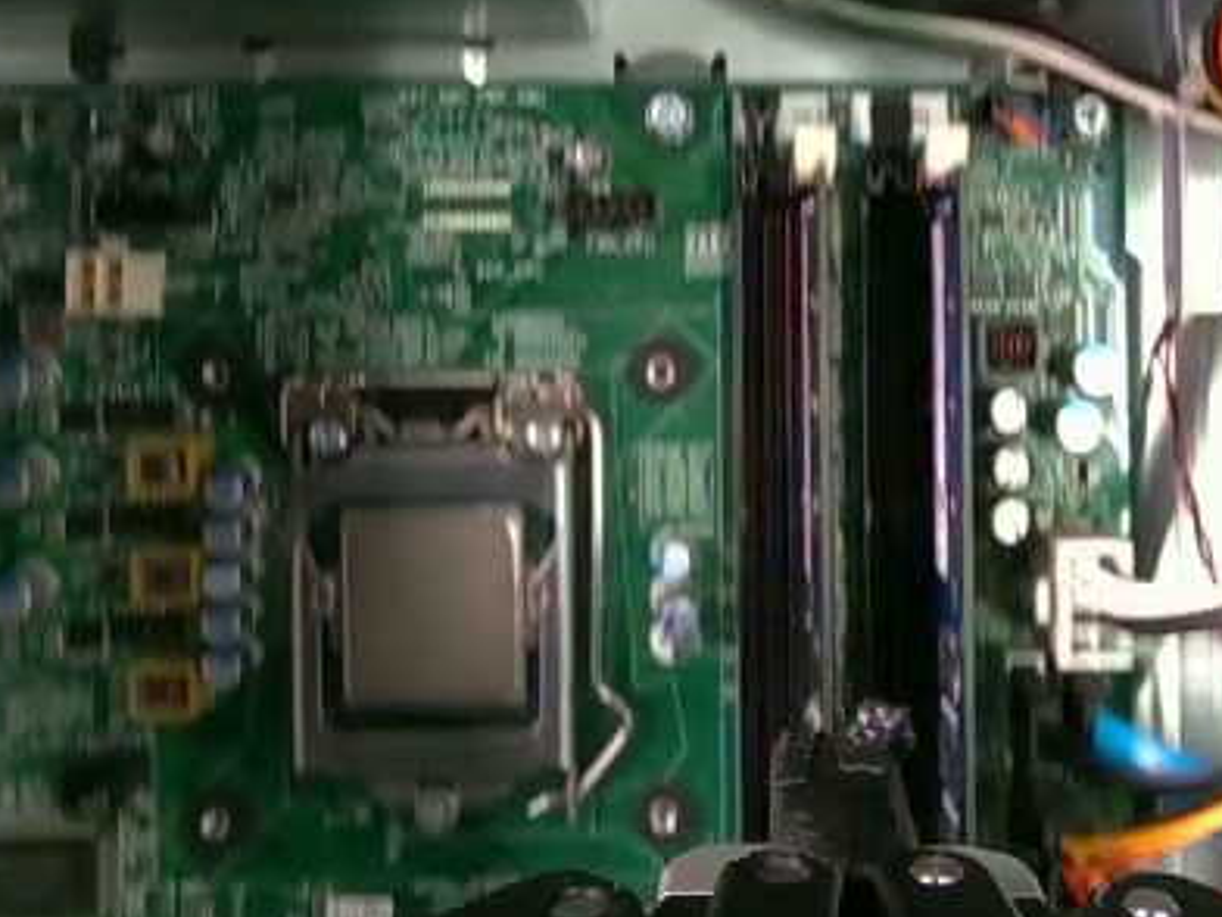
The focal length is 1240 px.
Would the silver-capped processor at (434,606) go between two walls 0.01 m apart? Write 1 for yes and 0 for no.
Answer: 0
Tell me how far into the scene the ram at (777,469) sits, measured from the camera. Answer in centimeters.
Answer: Estimated at 20.6 cm.
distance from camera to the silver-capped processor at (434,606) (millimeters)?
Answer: Looks like 202 mm.
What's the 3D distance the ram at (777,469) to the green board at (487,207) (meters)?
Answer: I get 0.066 m.
